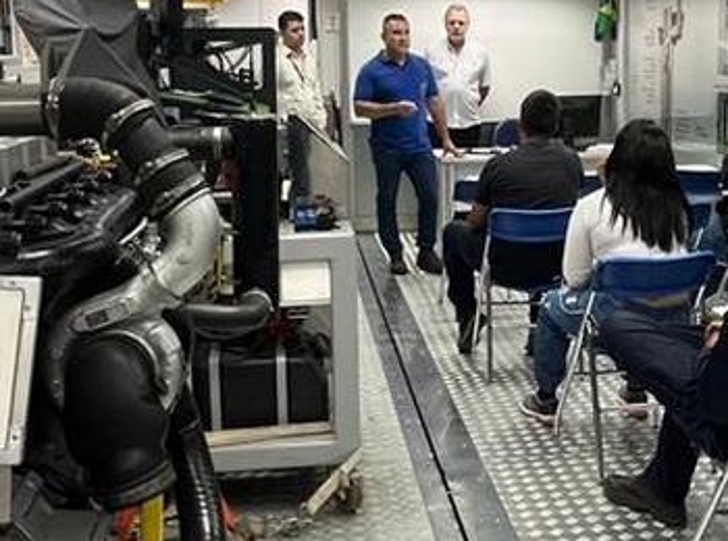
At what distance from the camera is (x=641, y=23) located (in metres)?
9.98

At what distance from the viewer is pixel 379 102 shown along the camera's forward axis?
6.96 m

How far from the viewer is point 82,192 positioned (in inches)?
77.8

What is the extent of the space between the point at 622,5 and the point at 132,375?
9.57 m

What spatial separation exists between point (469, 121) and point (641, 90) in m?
2.17

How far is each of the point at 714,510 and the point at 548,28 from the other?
8.20 metres

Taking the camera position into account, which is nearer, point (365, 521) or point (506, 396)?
point (365, 521)

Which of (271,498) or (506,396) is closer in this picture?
(271,498)

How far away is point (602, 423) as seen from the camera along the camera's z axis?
426 cm

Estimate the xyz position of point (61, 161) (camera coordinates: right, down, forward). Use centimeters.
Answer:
(-58, -21, 222)

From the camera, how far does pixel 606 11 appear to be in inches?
404

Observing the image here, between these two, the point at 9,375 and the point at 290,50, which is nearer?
the point at 9,375

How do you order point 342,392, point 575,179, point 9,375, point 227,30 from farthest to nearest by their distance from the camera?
point 575,179 > point 227,30 > point 342,392 > point 9,375

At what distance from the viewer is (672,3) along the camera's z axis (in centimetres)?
931

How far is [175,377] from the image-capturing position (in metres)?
1.51

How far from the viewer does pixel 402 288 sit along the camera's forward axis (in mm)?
6639

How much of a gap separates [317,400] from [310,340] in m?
0.20

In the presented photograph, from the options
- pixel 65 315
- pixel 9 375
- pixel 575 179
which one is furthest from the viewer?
pixel 575 179

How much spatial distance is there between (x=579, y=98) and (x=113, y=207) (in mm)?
7741

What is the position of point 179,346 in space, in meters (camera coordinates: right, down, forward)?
(-0.25, 0.11, 1.58)

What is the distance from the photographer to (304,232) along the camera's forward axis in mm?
3493

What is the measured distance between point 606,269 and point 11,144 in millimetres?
2222

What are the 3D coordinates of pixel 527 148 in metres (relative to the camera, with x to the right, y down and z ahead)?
(0.73, -0.54, 4.95)
